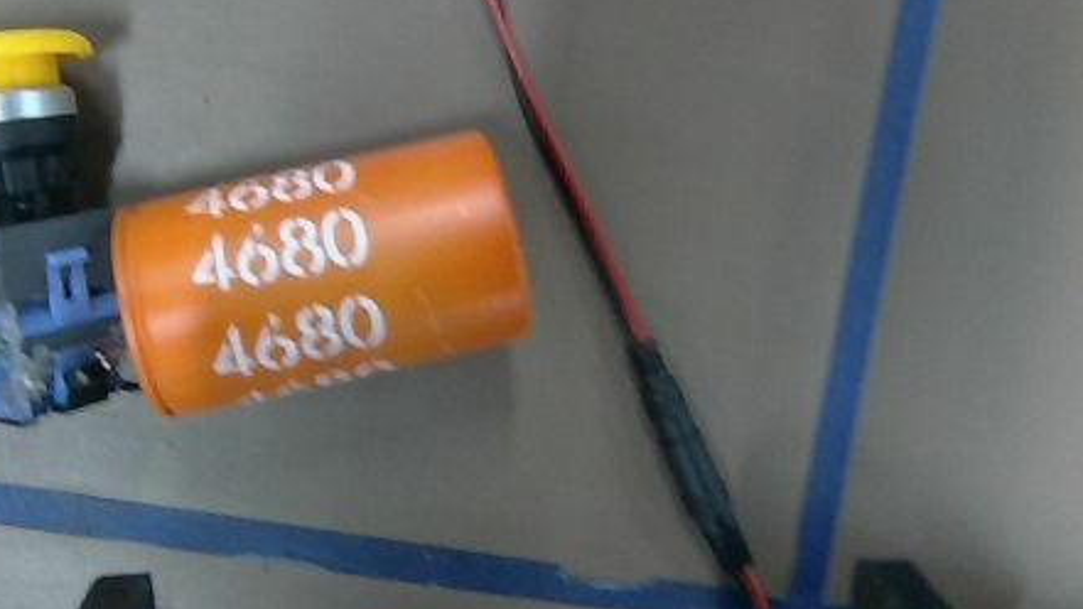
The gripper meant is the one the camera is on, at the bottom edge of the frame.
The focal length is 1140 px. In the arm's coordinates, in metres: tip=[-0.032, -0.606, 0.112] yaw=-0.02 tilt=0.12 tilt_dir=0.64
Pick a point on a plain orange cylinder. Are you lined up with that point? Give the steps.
Plain orange cylinder: at (325, 273)
Spot straight below the gripper: (416, 404)
Offset right in the picture ≈ -0.022 m
Offset up in the picture ≈ 0.038 m
Picture right, in the arm's axes = (cos(yaw), sin(yaw)) = (cos(-0.02), sin(-0.02)) = (1.000, -0.020)
Picture up, in the arm's axes = (-sin(yaw), cos(yaw)) = (0.020, 1.000)
Move = offset right × picture right + offset up × picture up = -0.022 × (1.000, -0.020) + 0.038 × (0.020, 1.000) = (-0.021, 0.038) m
Target = tip + move = (-0.032, -0.606) + (-0.021, 0.038) = (-0.053, -0.568) m
Distance to move = √((-0.021)² + 0.038²) = 0.043 m
Lined up (within 0.02 m)? 0.043 ≥ 0.02, so no
